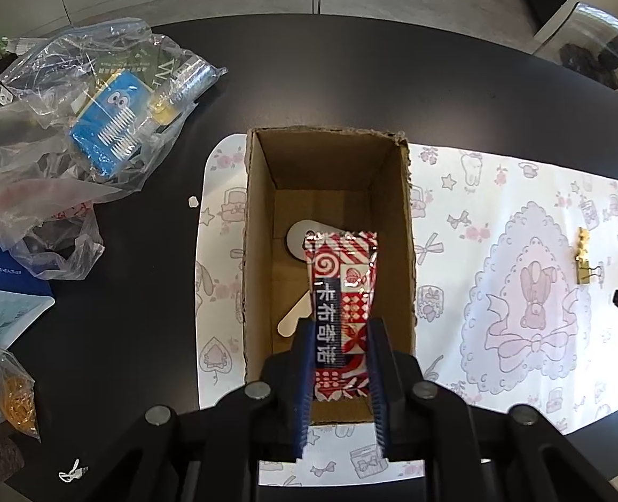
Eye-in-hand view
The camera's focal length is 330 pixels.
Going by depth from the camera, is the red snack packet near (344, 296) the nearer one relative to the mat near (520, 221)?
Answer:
Yes
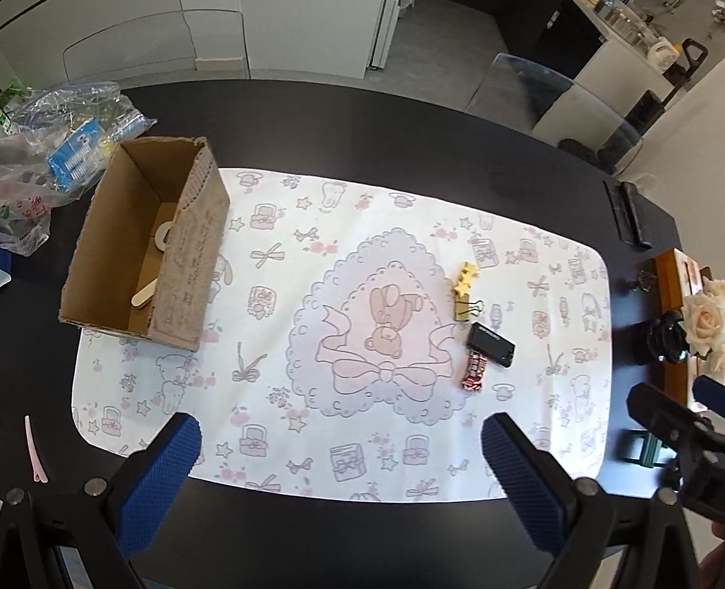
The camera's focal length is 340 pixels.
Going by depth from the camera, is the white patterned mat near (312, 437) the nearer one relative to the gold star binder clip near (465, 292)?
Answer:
Yes
